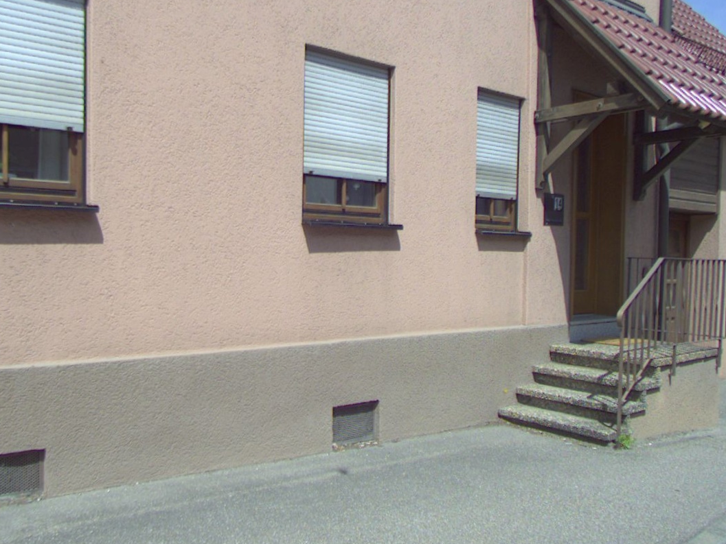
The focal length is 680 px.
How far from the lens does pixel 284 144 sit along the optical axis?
4.72m

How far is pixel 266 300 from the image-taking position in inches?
183

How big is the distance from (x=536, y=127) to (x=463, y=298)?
5.88 feet

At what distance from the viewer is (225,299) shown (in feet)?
14.5

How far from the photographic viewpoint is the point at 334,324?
16.6 feet

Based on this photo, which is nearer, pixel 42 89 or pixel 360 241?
pixel 42 89

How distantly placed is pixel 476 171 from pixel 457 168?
8.8 inches

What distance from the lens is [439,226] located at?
586 centimetres

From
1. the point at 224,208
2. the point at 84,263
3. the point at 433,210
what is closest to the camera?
the point at 84,263

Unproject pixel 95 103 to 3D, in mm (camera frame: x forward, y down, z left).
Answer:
(3761, -944, 1545)

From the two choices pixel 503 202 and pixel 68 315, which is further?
pixel 503 202

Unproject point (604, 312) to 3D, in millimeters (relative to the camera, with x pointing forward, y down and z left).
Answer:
(7991, 425, -2567)

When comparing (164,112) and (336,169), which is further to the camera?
(336,169)

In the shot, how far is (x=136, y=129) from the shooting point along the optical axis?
393 centimetres

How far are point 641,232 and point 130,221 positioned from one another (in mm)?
6046

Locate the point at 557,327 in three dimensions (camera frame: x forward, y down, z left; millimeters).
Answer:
(6995, 518, -1831)

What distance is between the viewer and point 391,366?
5.42m

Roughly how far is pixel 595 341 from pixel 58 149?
537cm

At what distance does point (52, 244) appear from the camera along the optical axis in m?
3.63

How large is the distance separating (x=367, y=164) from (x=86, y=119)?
7.50ft

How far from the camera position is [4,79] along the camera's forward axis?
3.43 m

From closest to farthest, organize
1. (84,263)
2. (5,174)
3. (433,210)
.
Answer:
(5,174)
(84,263)
(433,210)

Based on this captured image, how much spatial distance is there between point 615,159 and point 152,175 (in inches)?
222
